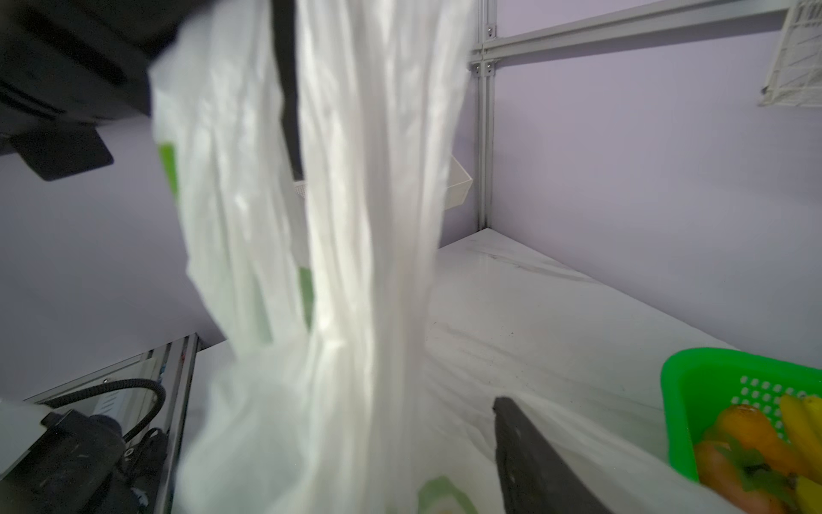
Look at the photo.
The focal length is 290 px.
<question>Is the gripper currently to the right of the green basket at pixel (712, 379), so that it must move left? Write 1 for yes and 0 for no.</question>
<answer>0</answer>
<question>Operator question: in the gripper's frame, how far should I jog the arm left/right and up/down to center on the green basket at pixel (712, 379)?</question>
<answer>right: 0.305 m, down: 0.148 m</answer>
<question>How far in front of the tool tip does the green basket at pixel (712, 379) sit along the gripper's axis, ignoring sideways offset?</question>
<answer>0.135 m</answer>
